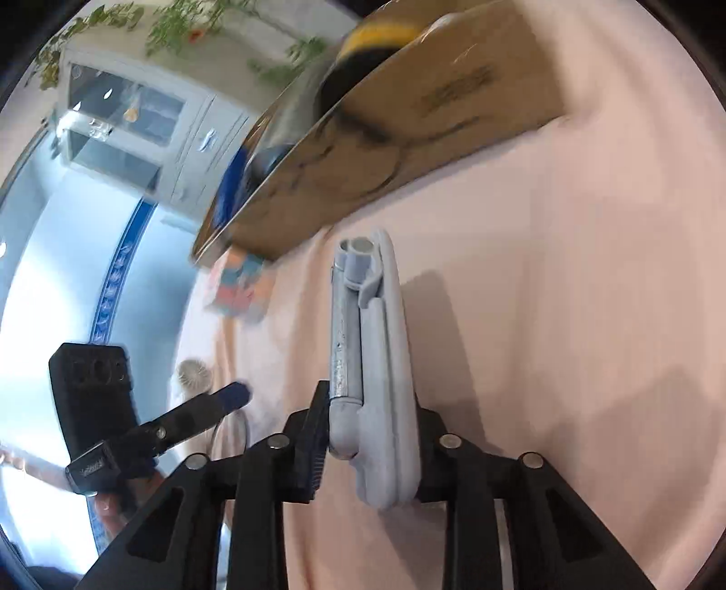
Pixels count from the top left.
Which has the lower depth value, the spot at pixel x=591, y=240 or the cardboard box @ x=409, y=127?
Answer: The spot at pixel x=591, y=240
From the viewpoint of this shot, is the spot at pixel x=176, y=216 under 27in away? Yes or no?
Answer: No
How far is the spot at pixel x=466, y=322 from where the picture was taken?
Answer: Approx. 11.8cm
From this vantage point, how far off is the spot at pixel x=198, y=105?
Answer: Approx. 62.3cm
